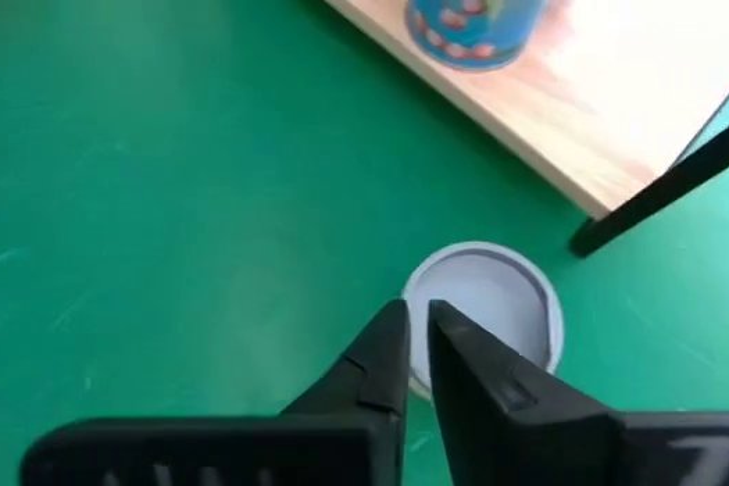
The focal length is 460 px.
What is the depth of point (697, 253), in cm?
25.2
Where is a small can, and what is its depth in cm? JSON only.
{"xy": [471, 32], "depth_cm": 20.6}
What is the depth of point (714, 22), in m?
0.247
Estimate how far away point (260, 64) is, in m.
0.273
